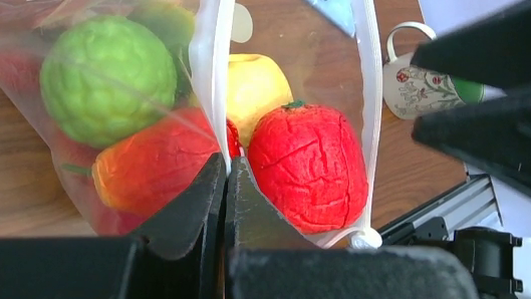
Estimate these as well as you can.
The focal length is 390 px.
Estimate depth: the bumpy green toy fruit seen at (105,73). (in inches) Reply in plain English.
Measured from the camera, the bumpy green toy fruit seen at (105,73) is 7.9 in away.
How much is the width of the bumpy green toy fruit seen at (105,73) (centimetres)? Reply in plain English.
The breadth of the bumpy green toy fruit seen at (105,73) is about 7.4 cm.
